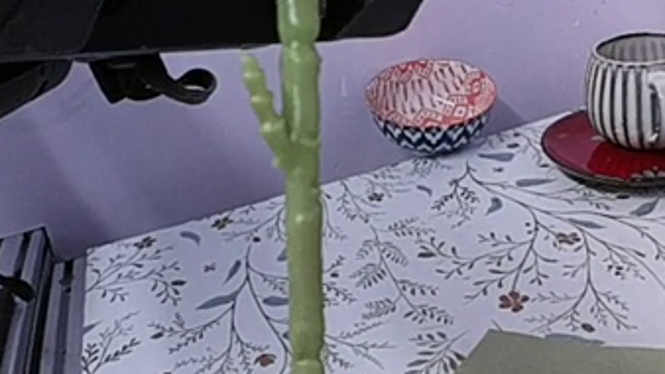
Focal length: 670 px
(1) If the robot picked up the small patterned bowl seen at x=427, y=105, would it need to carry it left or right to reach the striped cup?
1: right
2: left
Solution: 1
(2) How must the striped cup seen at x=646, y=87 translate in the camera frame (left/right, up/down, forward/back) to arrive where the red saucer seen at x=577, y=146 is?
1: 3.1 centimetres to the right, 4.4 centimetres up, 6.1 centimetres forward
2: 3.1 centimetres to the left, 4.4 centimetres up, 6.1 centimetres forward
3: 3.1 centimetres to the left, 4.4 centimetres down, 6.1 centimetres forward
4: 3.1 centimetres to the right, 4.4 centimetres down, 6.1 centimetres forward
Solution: 3
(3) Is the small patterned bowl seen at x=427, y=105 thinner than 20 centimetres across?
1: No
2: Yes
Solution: 2
